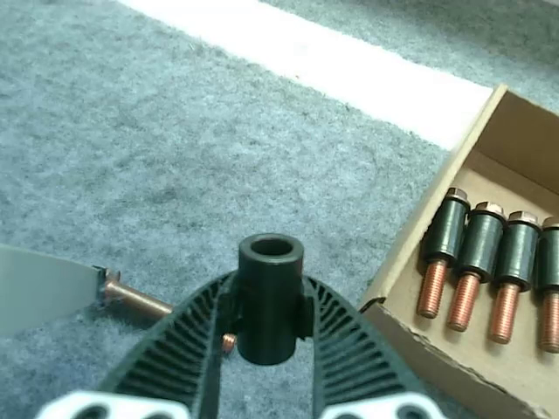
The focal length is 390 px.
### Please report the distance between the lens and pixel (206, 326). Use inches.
That's 3.8 in.

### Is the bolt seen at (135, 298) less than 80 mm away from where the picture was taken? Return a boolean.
false

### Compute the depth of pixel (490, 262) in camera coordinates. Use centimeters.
Its depth is about 20.4 cm.

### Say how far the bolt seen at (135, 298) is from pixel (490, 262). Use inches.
Looks like 7.0 in.

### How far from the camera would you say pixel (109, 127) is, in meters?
0.239 m from the camera.

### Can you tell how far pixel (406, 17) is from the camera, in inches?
It's about 12.8 in away.

